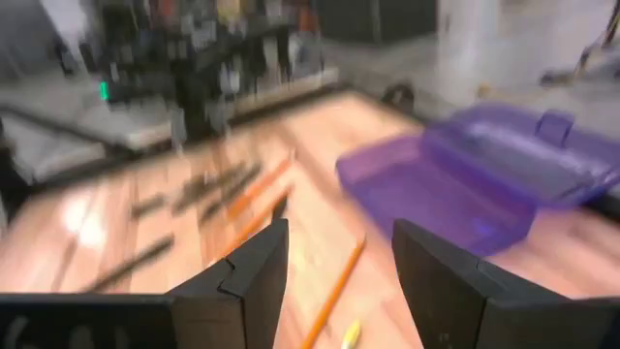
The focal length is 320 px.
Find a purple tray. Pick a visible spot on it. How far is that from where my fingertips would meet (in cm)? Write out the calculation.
Where the fingertips would meet: pixel (342, 230), depth ≈ 10.9 cm
Purple tray: pixel (401, 184), depth ≈ 42.8 cm
Forward = object depth − fingertip depth = 42.8 − 10.9 = 31.9 cm
Right of the fingertips ≈ 11.1 cm
Down from the fingertips ≈ -0.8 cm
Total distance = √(forward² + right² + down²) = √(31.9² + 11.1² + (-0.8)²) = 33.8 cm
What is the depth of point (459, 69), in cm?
305.8
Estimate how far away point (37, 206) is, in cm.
59.2
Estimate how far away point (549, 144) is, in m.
0.42
